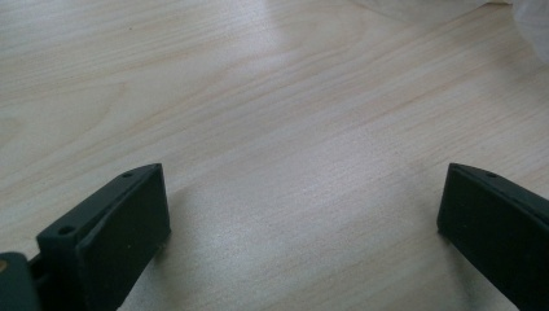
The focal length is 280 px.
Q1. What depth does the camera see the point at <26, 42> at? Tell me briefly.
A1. The point at <26, 42> has a depth from the camera of 5 inches.

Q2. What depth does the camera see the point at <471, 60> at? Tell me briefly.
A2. The point at <471, 60> has a depth from the camera of 5 inches.

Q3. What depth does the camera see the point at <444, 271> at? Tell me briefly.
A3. The point at <444, 271> has a depth from the camera of 4 inches.

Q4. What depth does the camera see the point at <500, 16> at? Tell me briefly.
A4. The point at <500, 16> has a depth from the camera of 6 inches.

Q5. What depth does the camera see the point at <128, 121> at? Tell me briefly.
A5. The point at <128, 121> has a depth from the camera of 5 inches.

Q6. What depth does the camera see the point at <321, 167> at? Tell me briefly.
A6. The point at <321, 167> has a depth from the camera of 4 inches.

